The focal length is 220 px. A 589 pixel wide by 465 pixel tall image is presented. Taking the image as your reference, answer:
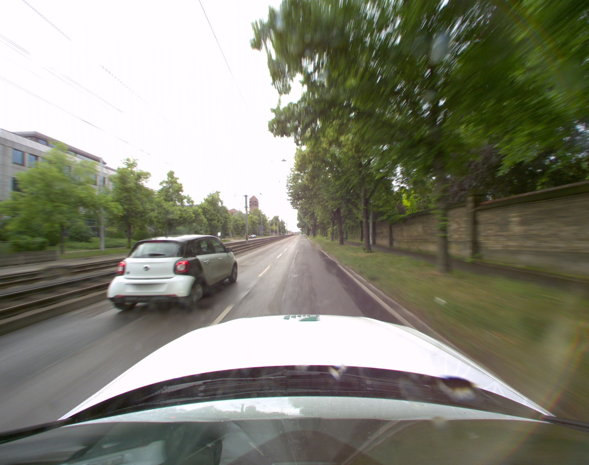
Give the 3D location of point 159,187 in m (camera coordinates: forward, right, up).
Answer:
(34.83, -21.98, 6.83)

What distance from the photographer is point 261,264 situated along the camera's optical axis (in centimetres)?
1073

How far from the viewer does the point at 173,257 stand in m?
3.91

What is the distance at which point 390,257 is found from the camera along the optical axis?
10448 mm

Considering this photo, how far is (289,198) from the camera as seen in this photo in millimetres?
22236

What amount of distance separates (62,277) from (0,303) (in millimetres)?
3617

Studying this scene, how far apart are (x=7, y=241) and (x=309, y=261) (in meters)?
29.5

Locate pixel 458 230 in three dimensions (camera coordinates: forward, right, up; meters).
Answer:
(10.50, 7.61, 0.04)

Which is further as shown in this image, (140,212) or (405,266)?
(140,212)

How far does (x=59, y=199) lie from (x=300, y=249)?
20450 millimetres

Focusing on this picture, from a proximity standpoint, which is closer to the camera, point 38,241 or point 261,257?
point 261,257

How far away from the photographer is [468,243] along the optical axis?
30.8 feet

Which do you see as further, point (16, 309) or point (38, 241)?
point (38, 241)

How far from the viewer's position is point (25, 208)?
53.5 ft

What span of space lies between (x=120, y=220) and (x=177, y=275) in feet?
90.5

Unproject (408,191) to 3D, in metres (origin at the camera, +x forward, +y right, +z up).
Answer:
(15.14, 7.51, 2.69)

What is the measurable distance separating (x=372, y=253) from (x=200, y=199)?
43.8 meters

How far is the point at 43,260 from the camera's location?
15.8 metres

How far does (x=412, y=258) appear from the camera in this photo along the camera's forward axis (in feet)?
32.3

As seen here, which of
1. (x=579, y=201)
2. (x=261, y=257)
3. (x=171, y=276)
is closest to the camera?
(x=171, y=276)

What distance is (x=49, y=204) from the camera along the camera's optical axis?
1758 cm

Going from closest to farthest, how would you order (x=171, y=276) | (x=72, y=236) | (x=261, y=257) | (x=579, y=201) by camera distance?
(x=171, y=276) < (x=579, y=201) < (x=261, y=257) < (x=72, y=236)

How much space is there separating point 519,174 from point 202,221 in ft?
127
